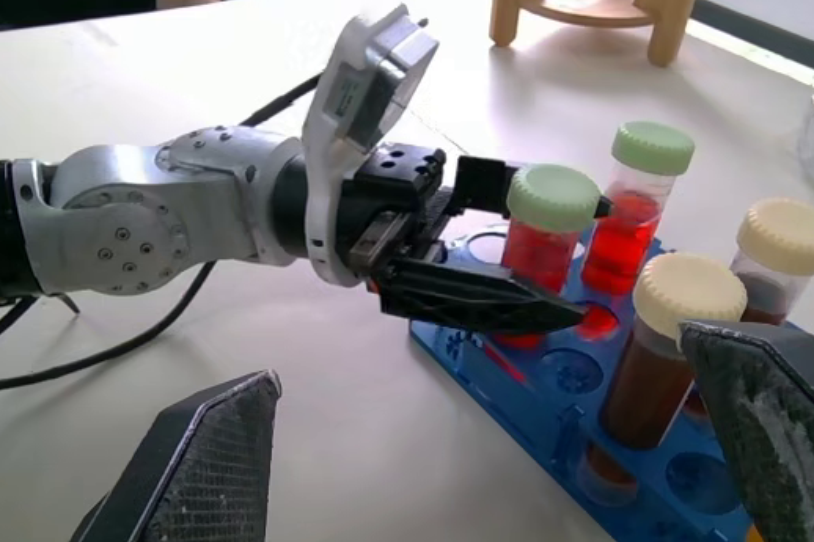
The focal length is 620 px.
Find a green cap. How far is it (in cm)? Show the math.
Position in the image: (646, 146)
Opposite edges: (614, 138), (690, 157)
Apparent size = √((690 − 614)² + (157 − 138)²) = 78 px
Physical size ≈ 3.1 cm
Depth = focal length × physical size ÷ apparent size = 620 × 3.1 ÷ 78 = 24.6 cm
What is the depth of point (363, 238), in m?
0.24
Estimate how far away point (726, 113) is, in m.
0.59
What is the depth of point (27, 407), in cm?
28.2
